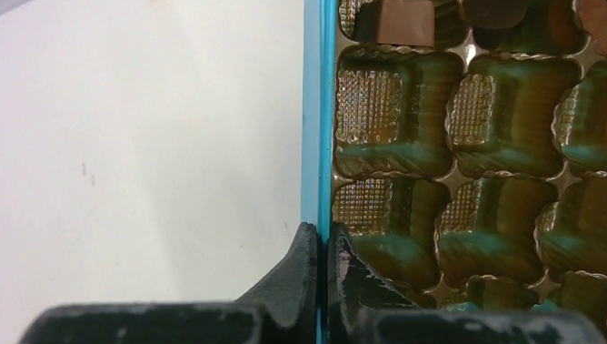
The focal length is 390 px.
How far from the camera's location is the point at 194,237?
1.057 ft

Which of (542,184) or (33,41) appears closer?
(542,184)

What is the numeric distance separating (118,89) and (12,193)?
0.134 metres

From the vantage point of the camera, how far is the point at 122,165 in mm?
362

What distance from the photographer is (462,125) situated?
0.178m

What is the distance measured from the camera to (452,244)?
0.591ft

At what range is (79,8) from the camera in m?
0.449

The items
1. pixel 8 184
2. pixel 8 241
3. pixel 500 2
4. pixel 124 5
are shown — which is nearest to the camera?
pixel 500 2

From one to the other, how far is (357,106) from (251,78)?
0.211 m

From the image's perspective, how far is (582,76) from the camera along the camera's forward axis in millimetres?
167

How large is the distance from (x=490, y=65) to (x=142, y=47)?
349 mm

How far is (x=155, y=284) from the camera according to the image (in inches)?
12.40

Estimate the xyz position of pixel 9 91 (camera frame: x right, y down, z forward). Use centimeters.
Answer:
(-30.1, -8.2, 42.4)

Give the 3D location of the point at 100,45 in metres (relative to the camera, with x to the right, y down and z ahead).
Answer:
(-0.208, -0.130, 0.421)

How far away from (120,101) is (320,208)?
32.9 cm

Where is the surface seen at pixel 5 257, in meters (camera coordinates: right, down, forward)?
(-0.256, 0.074, 0.353)

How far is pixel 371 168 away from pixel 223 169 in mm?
191

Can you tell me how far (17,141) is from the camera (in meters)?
0.397

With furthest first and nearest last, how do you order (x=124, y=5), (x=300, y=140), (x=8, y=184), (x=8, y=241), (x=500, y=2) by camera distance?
(x=124, y=5), (x=8, y=184), (x=8, y=241), (x=300, y=140), (x=500, y=2)

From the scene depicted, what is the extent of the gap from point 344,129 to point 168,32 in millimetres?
303

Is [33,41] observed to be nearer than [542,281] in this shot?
No

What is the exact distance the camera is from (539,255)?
176 mm
